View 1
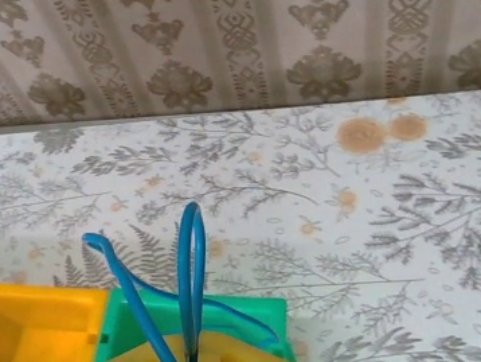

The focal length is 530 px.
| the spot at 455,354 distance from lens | 37.5 centimeters. |
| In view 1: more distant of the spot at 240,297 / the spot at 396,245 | The spot at 396,245. |
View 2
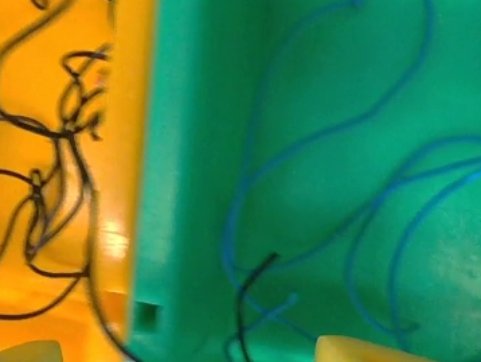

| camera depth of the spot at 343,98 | 17.8 centimeters. |
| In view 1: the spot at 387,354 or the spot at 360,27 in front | The spot at 387,354. |
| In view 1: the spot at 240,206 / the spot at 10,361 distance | 23.2 centimeters. |
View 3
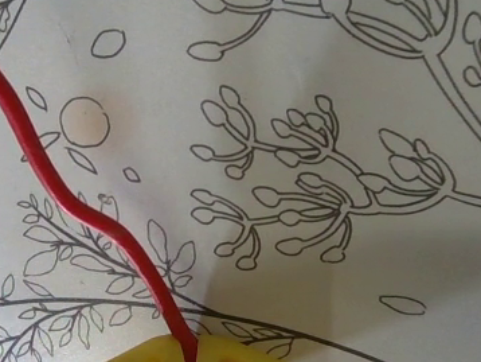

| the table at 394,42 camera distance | 7.4 centimeters. |
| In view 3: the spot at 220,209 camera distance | 8.6 centimeters. |
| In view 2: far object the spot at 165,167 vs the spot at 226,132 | The spot at 226,132. |
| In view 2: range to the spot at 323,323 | 18.3 centimeters. |
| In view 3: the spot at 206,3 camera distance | 7.7 centimeters. |
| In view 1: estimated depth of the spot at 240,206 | 46.5 centimeters. |
